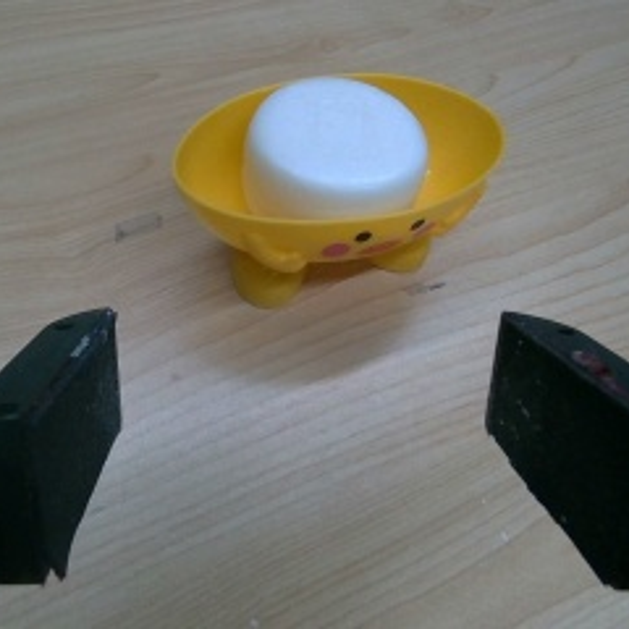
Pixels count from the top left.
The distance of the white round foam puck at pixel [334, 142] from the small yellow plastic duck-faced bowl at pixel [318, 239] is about 34mm.
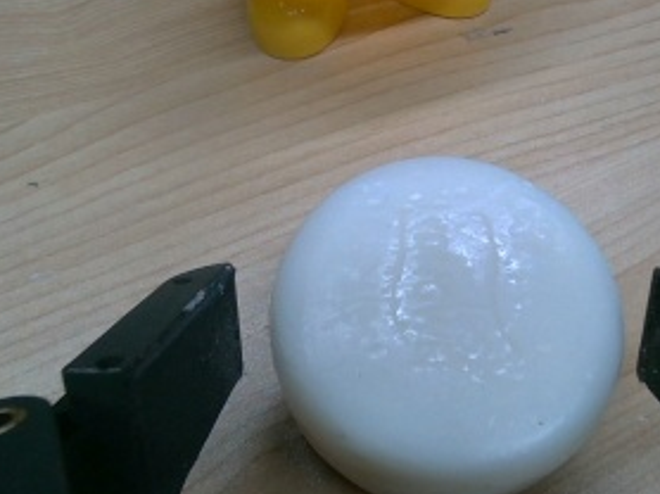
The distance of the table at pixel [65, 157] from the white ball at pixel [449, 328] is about 125mm.
